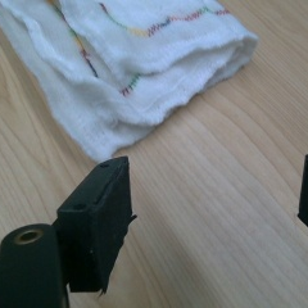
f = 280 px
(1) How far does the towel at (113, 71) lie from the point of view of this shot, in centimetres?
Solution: 17 centimetres
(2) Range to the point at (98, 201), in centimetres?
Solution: 7 centimetres
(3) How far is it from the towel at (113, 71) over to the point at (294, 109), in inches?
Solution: 5 inches
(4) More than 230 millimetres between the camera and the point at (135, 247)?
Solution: nope
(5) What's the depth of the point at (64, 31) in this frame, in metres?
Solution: 0.18 metres
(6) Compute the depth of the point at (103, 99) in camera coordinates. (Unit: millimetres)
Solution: 161 millimetres
